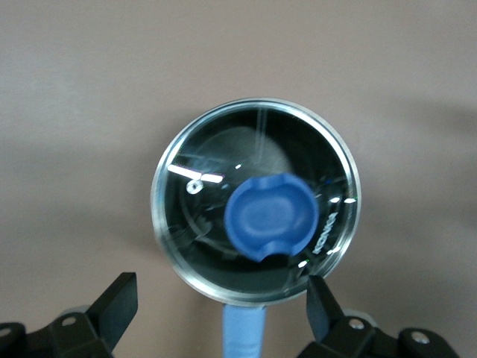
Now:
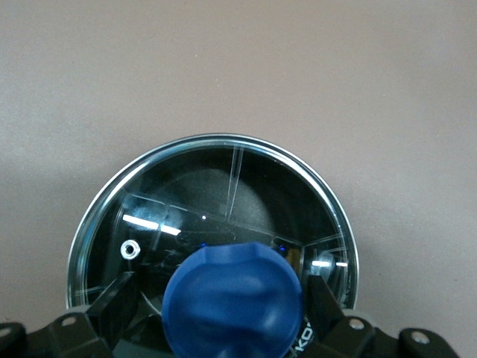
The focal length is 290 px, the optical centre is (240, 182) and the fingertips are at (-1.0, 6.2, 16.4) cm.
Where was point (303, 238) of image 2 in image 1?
[318, 179]
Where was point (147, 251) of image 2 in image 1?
[206, 187]
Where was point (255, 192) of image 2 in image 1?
[277, 144]
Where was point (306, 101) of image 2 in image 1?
[318, 61]
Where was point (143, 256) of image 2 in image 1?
[204, 190]
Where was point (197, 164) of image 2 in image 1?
[229, 123]
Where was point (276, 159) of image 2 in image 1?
[294, 116]
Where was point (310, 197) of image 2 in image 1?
[323, 145]
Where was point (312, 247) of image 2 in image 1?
[325, 186]
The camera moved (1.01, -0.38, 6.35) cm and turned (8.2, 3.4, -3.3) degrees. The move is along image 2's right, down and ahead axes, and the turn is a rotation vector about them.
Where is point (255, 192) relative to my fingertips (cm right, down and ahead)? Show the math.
Match in image 1: (277, 144)
Lens distortion: small
With the camera's turn undone = (277, 144) rotated by (-8.2, -3.4, 3.3) degrees = (260, 187)
Disparity in x = 260 - 255 = 5 px, too small to triangulate
Estimated depth ≈ 23.5 cm
Right of the camera = (x - centre x) · depth / focal length = (255 - 240) · 23.5 / 290 = 1.2 cm
Down from the camera = (y - centre y) · depth / focal length = (192 - 182) · 23.5 / 290 = 0.8 cm
Offset = (right, down, depth) - fingertips = (1.2, 0.8, 23.5) - (-1.0, 6.2, 16.4) = (2.2, -5.4, 7.1) cm
If I closed now, would that point be between the fingertips? no
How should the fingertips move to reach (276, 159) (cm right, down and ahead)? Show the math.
Match in image 1: (294, 116)
Lens distortion: small
With the camera's turn undone = (294, 116) rotated by (-8.2, -3.4, 3.3) degrees = (278, 162)
Disparity in y = 162 - 159 = 3 px, too small to triangulate
Estimated depth ≈ 18.2 cm
Right of the camera = (x - centre x) · depth / focal length = (276 - 240) · 18.2 / 290 = 2.3 cm
Down from the camera = (y - centre y) · depth / focal length = (159 - 182) · 18.2 / 290 = -1.4 cm
Offset = (right, down, depth) - fingertips = (2.3, -1.4, 18.2) - (-1.0, 6.2, 16.4) = (3.3, -7.6, 1.8) cm
If I closed now, would that point be between the fingertips? no
